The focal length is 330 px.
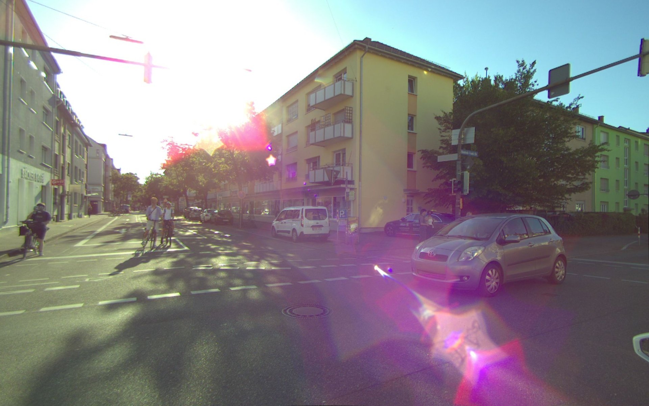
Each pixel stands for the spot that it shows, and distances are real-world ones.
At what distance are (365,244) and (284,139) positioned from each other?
20.7 metres

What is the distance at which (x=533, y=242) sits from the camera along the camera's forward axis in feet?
22.6

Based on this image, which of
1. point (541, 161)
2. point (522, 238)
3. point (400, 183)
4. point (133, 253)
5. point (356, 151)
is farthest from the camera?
point (400, 183)

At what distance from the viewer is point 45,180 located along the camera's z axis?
2530 centimetres

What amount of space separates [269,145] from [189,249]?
52.3 feet

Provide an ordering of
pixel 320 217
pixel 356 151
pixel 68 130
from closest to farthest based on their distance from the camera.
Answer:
pixel 320 217, pixel 356 151, pixel 68 130

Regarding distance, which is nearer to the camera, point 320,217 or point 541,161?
point 320,217

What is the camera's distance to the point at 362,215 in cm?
2255

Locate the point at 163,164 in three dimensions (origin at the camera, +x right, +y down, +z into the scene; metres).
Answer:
(-26.22, -6.28, 53.40)

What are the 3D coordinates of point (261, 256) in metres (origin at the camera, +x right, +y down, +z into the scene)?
(-1.97, 1.49, 9.99)

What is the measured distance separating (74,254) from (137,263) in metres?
3.75

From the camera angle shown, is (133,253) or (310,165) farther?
(310,165)

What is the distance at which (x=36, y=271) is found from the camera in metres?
7.57

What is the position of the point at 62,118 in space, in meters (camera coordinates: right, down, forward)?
(-25.29, -8.00, 31.78)

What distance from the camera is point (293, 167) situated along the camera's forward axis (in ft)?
102

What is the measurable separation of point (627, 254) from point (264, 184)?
31.0 m

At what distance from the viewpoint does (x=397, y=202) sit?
24.1 metres

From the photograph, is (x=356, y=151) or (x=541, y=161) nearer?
(x=541, y=161)

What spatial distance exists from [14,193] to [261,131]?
15013 millimetres

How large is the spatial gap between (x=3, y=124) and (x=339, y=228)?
19.2 m

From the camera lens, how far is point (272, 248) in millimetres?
12219

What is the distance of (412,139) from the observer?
25.0 meters

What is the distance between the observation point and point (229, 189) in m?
47.7
